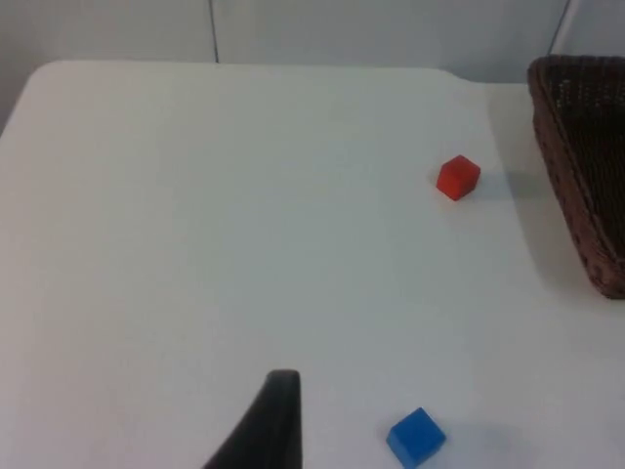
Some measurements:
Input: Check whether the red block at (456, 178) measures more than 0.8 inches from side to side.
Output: yes
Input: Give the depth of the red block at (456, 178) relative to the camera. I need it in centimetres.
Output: 57.4 centimetres
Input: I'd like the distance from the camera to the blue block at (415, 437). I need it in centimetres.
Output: 42.3 centimetres
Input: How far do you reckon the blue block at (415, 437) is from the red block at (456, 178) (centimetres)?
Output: 25.8 centimetres
